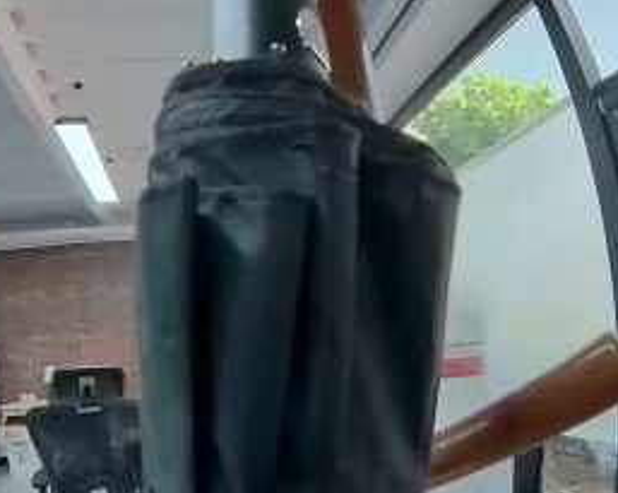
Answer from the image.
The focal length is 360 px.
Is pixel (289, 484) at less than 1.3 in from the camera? no
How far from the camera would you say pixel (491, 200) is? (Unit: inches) 61.5 in
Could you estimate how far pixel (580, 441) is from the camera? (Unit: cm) 100.5 cm
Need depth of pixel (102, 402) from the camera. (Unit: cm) 120.5 cm
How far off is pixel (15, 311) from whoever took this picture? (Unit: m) 3.433 m
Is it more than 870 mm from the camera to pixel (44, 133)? yes
